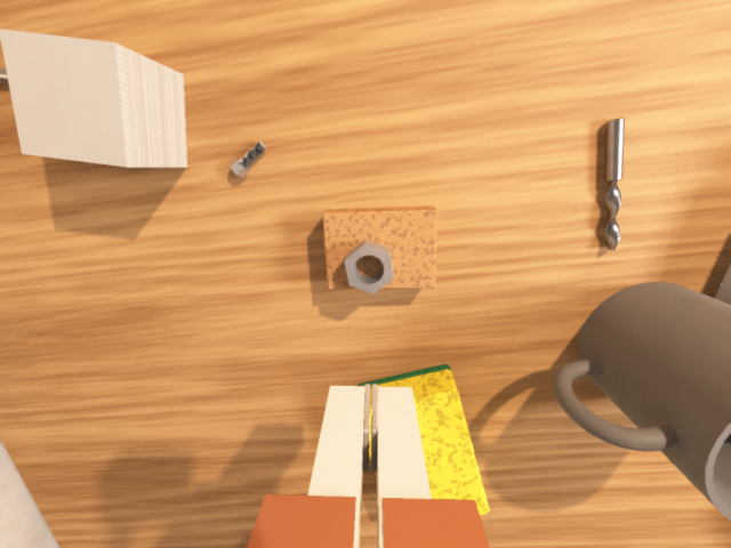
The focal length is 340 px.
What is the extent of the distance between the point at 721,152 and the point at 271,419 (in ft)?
1.133

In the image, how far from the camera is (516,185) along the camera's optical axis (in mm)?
205

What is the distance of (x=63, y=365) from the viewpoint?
0.265 meters

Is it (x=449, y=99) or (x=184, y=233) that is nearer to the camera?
(x=449, y=99)

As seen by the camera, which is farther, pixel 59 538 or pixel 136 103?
pixel 59 538

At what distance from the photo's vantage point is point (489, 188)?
0.206 m

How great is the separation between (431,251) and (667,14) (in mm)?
172

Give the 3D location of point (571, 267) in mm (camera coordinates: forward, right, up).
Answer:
(218, 134, 4)

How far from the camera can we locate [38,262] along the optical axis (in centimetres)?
23.9

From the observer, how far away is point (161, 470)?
0.292m

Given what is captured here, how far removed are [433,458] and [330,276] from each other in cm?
14.4

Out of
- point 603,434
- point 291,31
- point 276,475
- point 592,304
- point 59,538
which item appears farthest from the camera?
point 59,538

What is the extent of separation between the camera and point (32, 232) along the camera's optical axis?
23.2 cm

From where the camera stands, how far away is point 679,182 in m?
0.199

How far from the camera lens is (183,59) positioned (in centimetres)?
19.5

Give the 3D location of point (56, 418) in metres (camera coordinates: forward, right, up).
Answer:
(0.282, -0.259, -0.121)
